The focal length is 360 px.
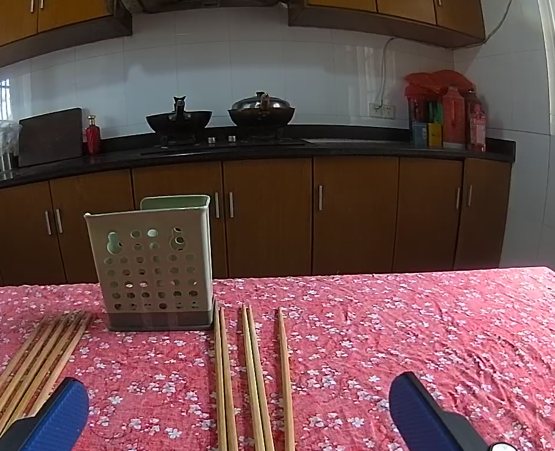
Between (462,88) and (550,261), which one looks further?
(462,88)

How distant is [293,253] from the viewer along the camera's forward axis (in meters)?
1.632

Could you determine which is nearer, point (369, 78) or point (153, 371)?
point (153, 371)

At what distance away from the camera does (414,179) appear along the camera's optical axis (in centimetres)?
163.4

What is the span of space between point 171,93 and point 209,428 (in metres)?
1.945

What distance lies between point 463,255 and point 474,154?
0.540 meters

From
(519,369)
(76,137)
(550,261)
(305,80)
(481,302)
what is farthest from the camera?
(305,80)

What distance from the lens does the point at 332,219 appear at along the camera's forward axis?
5.314 feet

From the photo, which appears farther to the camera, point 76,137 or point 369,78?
point 369,78

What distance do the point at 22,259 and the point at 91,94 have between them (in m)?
1.011

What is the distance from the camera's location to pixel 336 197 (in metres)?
1.595

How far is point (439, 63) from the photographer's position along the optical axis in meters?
2.098

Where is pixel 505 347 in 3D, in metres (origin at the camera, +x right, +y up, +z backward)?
(0.275, -0.131, -0.350)

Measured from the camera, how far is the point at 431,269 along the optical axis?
5.844ft

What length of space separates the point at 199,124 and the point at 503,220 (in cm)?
169.6

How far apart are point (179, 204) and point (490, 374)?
0.387 meters

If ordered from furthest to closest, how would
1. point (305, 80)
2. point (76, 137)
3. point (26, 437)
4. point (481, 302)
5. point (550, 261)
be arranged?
point (305, 80) > point (76, 137) > point (550, 261) > point (481, 302) > point (26, 437)

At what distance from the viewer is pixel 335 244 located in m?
1.652

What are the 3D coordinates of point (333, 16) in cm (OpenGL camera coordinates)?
(32.6, 113.6, -171.2)

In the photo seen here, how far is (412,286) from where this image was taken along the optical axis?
1.705 feet

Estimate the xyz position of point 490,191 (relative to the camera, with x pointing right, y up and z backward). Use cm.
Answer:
(115.3, 22.0, -171.9)

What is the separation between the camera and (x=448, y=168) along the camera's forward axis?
1.645 metres

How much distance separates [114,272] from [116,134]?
1.770m
